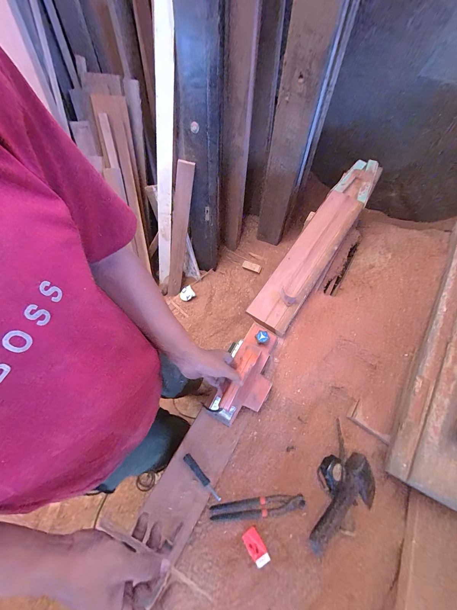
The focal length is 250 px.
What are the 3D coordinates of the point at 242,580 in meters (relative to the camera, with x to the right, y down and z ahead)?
(0.032, 0.614, 0.551)

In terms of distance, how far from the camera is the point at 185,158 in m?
1.094

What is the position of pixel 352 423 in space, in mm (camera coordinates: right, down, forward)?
(333, 317, 662)

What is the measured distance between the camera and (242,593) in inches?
21.56

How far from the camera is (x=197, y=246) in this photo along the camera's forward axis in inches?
58.22

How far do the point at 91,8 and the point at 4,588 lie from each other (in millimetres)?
1839

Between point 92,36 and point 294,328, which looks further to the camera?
point 92,36

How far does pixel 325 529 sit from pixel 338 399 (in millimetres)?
285

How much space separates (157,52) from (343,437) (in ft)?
4.643

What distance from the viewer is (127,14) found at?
107.6cm

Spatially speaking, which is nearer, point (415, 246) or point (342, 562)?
point (342, 562)

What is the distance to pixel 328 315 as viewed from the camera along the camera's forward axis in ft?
2.523

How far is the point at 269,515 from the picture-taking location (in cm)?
58.0

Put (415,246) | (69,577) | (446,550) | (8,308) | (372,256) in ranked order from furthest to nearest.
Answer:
(372,256), (415,246), (446,550), (69,577), (8,308)

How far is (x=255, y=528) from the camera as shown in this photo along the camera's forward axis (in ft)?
1.855

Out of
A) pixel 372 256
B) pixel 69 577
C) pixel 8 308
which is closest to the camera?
pixel 8 308

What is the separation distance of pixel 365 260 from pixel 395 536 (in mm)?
826

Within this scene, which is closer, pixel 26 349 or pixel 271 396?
pixel 26 349

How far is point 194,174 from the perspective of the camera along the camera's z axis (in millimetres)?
1134

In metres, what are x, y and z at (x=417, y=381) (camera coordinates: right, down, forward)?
(0.426, 0.171, 0.555)

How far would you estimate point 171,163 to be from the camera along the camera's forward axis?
3.779 feet

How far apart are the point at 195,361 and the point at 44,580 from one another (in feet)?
1.016

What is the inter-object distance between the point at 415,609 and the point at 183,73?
1597 millimetres
